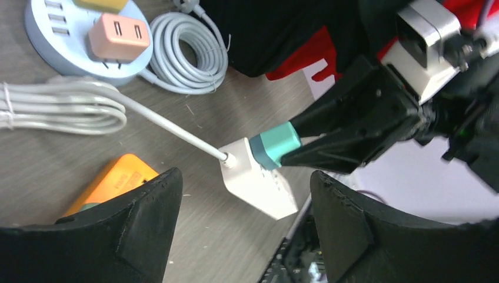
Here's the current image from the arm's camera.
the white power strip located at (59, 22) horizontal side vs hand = left
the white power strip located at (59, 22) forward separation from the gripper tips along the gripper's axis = 0.142 m
